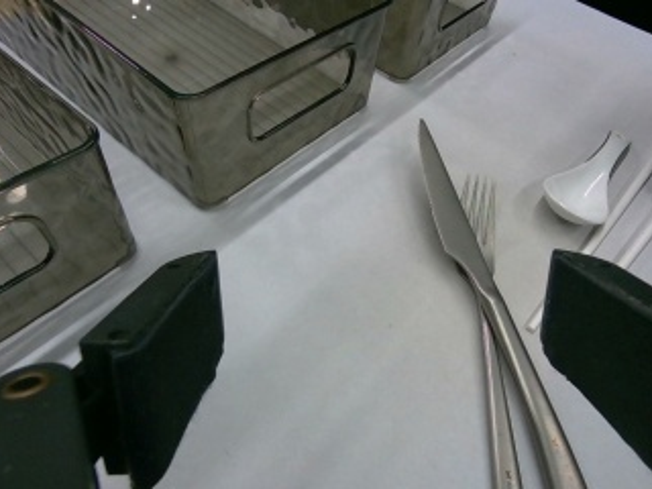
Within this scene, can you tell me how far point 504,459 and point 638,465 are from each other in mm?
65

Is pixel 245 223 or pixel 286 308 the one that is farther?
pixel 245 223

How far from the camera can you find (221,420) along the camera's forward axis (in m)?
0.190

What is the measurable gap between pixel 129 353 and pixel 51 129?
190mm

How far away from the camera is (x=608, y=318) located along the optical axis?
7.6 cm

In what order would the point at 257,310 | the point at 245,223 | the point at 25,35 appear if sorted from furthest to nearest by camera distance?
the point at 25,35
the point at 245,223
the point at 257,310

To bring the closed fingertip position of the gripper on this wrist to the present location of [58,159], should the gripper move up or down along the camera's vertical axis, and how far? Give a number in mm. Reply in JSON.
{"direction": "up", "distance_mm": 38}

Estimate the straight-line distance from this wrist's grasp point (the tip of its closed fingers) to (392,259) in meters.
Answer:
0.134

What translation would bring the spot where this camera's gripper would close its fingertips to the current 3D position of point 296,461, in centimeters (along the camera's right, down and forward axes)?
(-2.7, 8.2, 7.0)

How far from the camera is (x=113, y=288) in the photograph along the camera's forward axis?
0.721ft

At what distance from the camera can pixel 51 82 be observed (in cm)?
29.7

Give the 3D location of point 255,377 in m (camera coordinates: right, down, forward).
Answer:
(-0.031, 0.060, 0.201)

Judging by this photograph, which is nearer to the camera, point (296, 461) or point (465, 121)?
point (296, 461)

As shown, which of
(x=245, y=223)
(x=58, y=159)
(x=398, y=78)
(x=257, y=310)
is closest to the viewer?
(x=58, y=159)

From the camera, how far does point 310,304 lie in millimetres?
225

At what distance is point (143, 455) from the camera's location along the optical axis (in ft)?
0.225

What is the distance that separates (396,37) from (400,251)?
167 mm

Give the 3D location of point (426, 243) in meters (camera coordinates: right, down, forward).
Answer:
(0.059, -0.001, 0.254)

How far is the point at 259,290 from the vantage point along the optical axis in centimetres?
22.7

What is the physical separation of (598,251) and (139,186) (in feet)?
0.905

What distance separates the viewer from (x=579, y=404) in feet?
0.674

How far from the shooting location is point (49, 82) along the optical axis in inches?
11.87

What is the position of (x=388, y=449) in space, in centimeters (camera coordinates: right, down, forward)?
(2.7, 8.8, 18.8)

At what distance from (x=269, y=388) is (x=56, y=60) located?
0.750 feet

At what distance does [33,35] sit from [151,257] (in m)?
0.157

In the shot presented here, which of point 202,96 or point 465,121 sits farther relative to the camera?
point 465,121

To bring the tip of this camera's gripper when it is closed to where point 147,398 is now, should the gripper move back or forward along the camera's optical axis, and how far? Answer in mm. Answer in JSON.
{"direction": "back", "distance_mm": 46}
